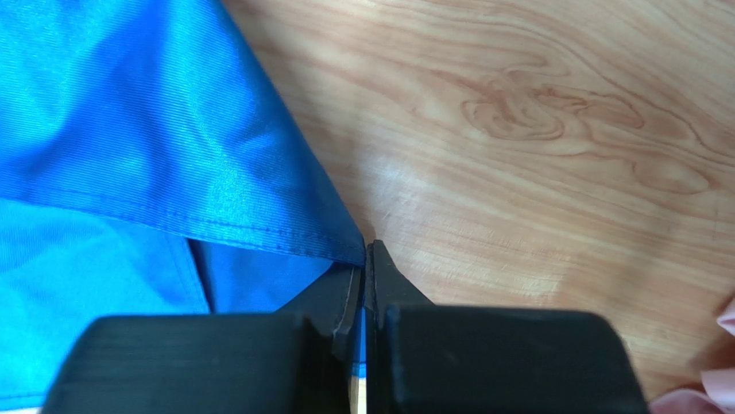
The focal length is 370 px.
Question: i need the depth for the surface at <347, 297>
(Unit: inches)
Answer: 3.5 in

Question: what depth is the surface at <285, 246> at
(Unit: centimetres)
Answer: 10.9 cm

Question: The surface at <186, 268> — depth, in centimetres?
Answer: 14.4 cm

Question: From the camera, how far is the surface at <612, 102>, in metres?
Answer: 0.153 m

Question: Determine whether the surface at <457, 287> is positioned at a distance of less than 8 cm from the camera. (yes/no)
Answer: no

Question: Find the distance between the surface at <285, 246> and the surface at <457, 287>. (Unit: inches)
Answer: 3.7 in

